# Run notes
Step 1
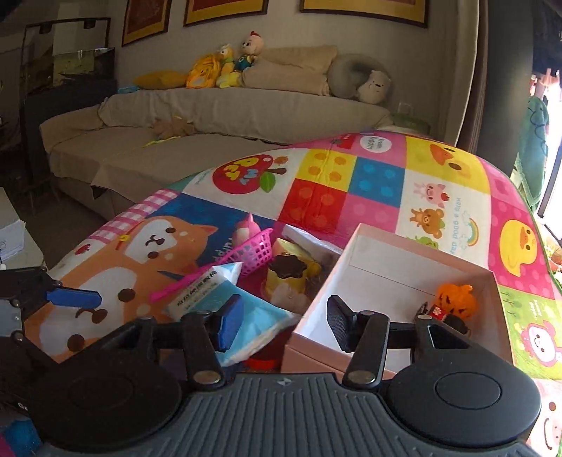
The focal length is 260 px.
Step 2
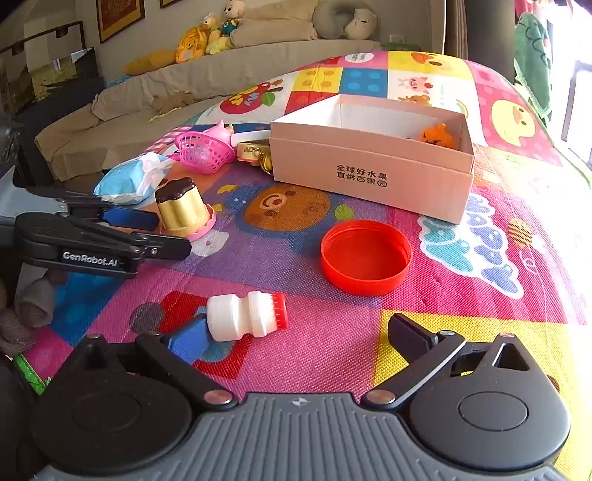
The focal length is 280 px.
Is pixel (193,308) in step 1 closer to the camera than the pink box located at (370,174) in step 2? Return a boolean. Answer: true
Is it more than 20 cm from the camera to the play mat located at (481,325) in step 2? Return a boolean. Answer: false
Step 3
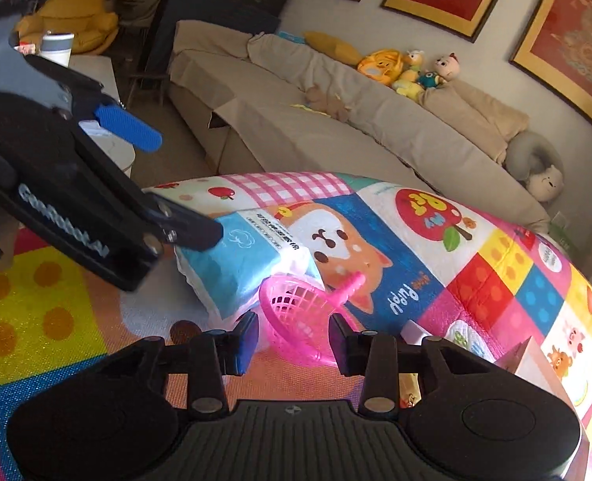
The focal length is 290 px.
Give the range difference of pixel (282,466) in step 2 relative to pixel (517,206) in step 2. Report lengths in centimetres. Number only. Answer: -21.3
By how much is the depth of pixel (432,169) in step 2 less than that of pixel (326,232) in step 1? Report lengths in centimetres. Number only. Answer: 22.4
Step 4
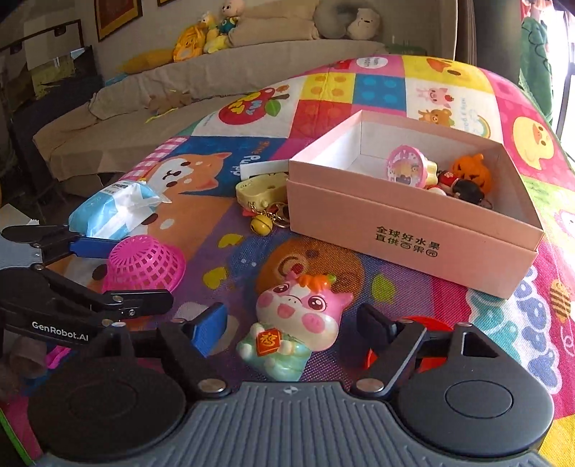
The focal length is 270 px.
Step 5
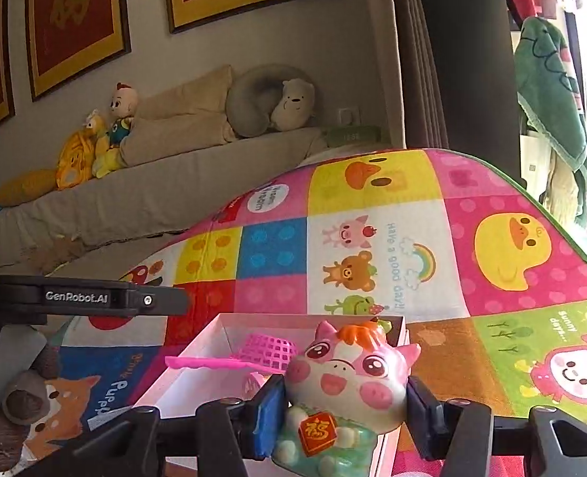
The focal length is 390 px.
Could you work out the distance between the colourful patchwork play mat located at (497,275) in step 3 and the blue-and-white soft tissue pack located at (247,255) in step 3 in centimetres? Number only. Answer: 41.2
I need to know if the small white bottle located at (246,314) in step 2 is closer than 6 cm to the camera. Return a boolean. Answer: false
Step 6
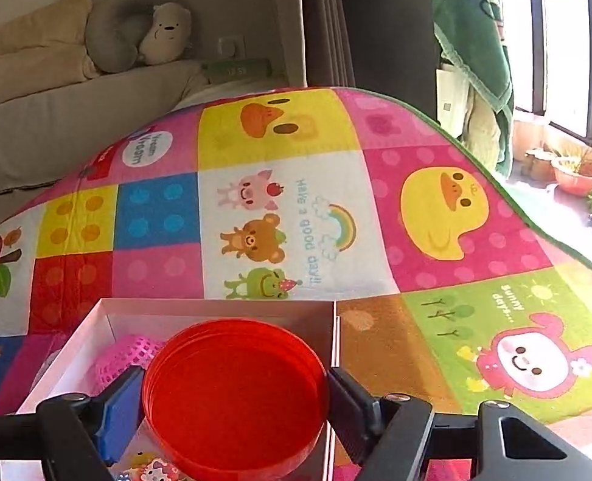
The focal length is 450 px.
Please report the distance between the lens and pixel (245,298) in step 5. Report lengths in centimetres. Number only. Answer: 52.9
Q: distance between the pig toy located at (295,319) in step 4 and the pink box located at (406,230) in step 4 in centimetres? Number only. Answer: 10.6
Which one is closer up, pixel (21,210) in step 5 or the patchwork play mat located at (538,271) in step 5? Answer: patchwork play mat located at (538,271) in step 5
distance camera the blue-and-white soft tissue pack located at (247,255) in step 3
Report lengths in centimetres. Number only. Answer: 18.9
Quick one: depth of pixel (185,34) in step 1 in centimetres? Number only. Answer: 138.6
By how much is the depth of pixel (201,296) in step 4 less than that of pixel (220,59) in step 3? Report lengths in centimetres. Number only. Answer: 144.1
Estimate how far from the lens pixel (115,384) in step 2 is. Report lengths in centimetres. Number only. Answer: 5.0
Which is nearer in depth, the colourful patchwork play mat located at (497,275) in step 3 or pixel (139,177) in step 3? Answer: colourful patchwork play mat located at (497,275) in step 3
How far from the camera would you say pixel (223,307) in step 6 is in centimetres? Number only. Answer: 34.9
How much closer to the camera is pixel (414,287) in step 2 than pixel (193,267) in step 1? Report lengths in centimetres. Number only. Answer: 14.6
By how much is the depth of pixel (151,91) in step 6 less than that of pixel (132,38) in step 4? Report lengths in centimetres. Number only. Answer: 24.9
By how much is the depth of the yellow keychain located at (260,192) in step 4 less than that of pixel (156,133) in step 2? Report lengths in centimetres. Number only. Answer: 70.2
